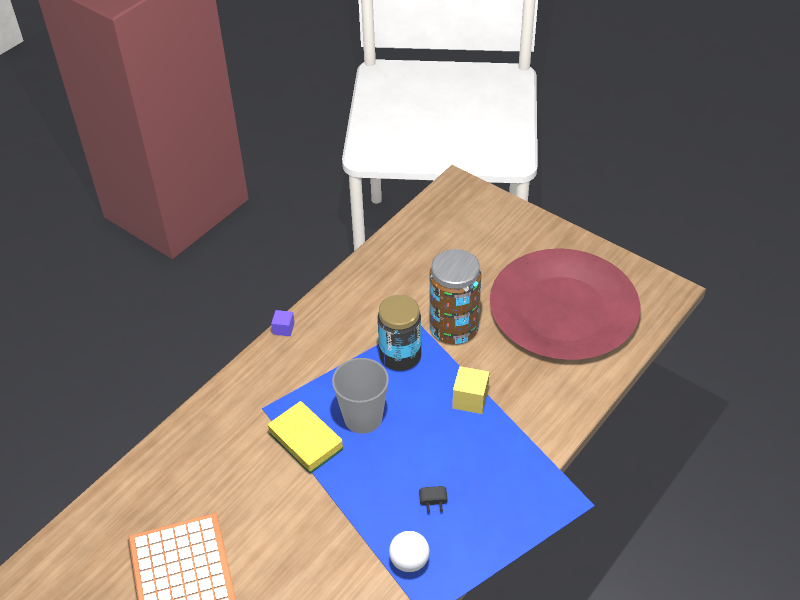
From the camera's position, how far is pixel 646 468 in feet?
8.011

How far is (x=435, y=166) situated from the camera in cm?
244.4

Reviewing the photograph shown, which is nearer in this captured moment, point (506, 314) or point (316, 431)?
point (316, 431)

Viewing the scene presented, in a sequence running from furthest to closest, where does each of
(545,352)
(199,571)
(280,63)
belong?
(280,63)
(545,352)
(199,571)

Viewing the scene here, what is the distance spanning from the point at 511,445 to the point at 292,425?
0.340 metres

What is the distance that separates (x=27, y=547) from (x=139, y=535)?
0.165 m

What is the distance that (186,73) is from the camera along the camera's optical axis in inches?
103.21

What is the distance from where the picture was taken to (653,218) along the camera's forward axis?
9.777 ft

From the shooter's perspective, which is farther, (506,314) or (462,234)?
(462,234)

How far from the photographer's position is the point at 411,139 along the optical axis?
2509 millimetres

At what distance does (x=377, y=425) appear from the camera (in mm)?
1711

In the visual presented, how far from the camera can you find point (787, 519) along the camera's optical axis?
2.348 meters

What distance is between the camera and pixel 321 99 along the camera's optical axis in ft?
11.029

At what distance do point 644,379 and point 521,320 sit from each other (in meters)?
0.856

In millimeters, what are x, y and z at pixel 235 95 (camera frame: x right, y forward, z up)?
(-508, 3384, 632)

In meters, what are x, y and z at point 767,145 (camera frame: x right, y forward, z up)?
(1.066, 3.175, 0.448)

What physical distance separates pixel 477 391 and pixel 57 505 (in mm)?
1165
